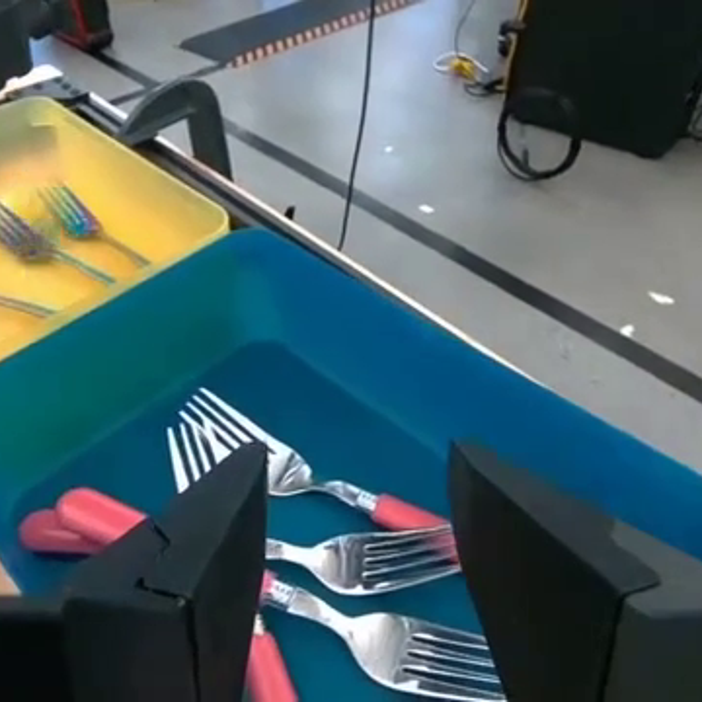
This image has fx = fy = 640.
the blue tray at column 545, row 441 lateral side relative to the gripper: right
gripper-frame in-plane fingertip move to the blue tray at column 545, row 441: 8.6 centimetres to the right; 6.6 centimetres down
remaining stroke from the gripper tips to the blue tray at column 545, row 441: 13.1 centimetres
